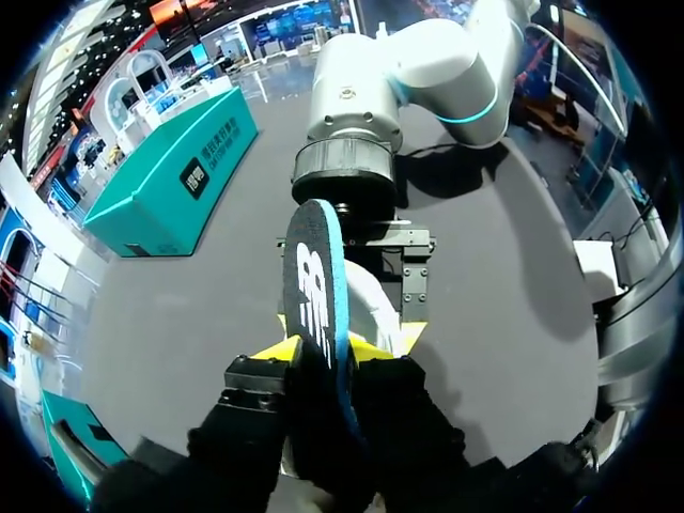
**I'm trying to figure out if the spot at pixel (165, 175) or the dark insole at (314, 289) is closer to the camera. Which?
[A] the dark insole at (314, 289) [B] the spot at pixel (165, 175)**
A

**i need the depth for the spot at pixel (242, 394)
[A] 1.2in [B] 2.7in**
B

**please estimate depth for the spot at pixel (418, 206)
[A] 5.1in [B] 11.2in**
B

**Distance from the spot at pixel (165, 175) to the dark insole at (314, 289)?
[A] 11.5in [B] 7.9in**
A

**Compute the depth of the spot at pixel (230, 175) in camera coordinates.
[A] 15.7in [B] 36.0in [C] 23.7in [D] 10.3in**
A

**how much deeper in the frame is the spot at pixel (507, 142) than the spot at pixel (148, 296)
[A] 2.1in [B] 1.0in**
A

**Work out how far the spot at pixel (243, 153) is from the camera's viewpoint.
[A] 10.8in [B] 17.1in**
B

